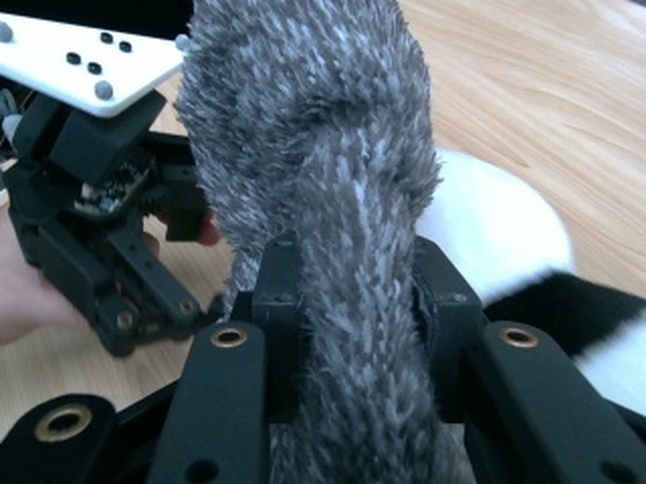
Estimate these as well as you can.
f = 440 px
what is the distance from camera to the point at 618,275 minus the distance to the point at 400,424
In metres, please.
0.18 metres
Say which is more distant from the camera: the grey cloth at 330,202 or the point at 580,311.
the point at 580,311
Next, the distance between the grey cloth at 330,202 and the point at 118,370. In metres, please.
0.25 metres
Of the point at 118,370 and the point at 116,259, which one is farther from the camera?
the point at 118,370
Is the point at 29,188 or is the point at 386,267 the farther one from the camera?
the point at 29,188
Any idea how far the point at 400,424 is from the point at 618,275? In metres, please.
0.24 metres
